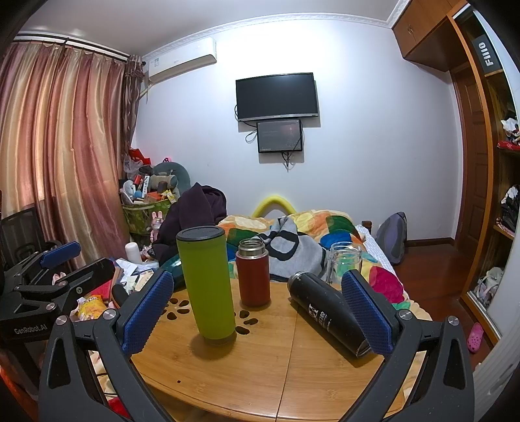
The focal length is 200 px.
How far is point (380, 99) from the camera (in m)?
1.41
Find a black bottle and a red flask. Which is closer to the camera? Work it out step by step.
Black bottle: at (328, 315), depth: about 25.8 cm
Red flask: at (253, 274), depth: about 34.9 cm
Compare the depths: 25.8 < 34.9
Closer to the camera: black bottle
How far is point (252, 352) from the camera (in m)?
0.25
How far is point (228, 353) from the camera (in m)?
0.25
